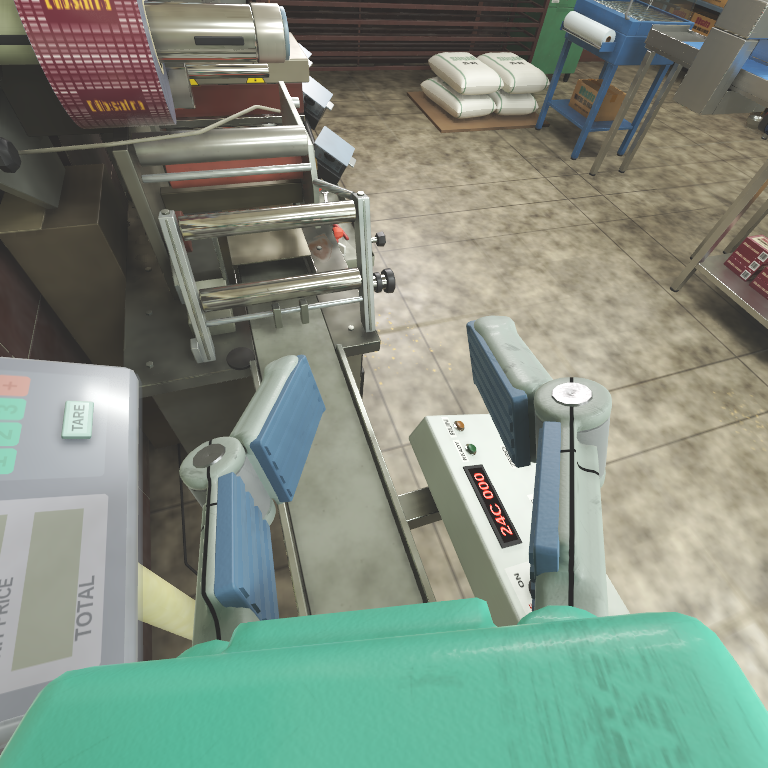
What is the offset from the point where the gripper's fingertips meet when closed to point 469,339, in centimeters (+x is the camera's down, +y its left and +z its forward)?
(-1.4, -2.3, -0.3)

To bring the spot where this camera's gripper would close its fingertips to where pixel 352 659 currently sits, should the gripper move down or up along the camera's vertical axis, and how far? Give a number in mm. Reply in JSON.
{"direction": "down", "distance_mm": 27}

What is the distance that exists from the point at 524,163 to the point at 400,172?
3.318 ft

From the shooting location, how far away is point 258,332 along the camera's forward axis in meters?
0.887

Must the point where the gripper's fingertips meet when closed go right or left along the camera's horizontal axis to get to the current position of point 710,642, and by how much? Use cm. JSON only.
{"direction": "right", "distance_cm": 2.6}

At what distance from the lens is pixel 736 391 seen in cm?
193.9

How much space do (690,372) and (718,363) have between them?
191 mm

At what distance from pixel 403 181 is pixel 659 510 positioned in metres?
2.444

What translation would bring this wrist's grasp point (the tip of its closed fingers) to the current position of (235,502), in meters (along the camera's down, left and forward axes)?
(0.024, 0.033, -0.042)

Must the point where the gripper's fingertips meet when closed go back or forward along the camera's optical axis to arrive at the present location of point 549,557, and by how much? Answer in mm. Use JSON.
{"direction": "back", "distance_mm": 66}

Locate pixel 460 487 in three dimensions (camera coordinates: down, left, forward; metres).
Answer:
(0.158, -0.117, 0.633)

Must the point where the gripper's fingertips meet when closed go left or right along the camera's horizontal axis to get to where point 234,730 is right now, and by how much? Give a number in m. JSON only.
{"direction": "left", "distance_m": 0.016}

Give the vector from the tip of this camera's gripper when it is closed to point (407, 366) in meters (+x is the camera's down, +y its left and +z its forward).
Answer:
(-0.079, -0.103, 1.732)

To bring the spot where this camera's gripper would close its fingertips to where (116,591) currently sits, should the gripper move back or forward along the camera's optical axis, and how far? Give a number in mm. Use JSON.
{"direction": "forward", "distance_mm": 190}

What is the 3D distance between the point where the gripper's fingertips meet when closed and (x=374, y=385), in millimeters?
1653

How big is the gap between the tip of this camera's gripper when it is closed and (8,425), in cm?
39.5

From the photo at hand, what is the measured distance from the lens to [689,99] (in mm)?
2313

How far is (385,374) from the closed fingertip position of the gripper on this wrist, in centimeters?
169.4

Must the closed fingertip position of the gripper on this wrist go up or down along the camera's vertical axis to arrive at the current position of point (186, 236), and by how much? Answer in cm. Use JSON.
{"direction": "up", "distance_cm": 25.1}

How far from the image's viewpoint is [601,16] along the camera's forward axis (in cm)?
278.8
